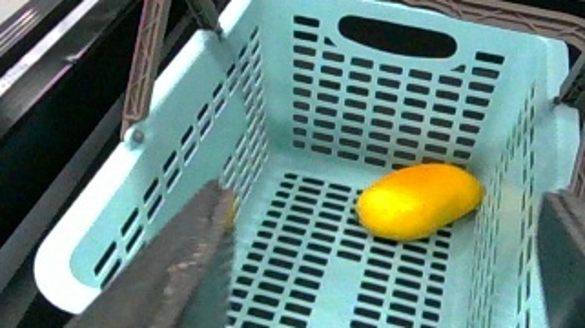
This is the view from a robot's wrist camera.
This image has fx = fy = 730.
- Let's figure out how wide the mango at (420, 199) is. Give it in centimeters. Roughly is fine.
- Approx. 7 cm.
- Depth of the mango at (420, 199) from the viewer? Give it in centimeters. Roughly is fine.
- Approx. 65 cm.
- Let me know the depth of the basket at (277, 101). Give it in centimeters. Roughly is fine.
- Approx. 72 cm.
